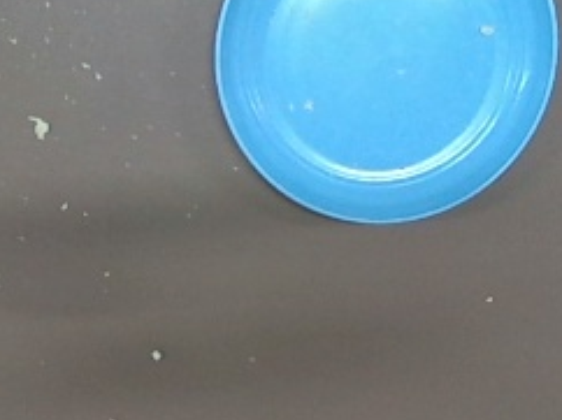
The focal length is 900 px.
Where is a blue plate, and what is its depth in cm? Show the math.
Position in the image: (391, 22)
Opposite edges: (217, 49), (556, 49)
Size in the image = 556 − 217 = 339 px
True size ≈ 19.7 cm
Depth = focal length × true size / size in the image = 900 × 19.7 / 339 = 52.3 cm
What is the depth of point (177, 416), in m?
0.616
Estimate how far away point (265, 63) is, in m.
0.540
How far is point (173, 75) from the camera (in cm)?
55.3
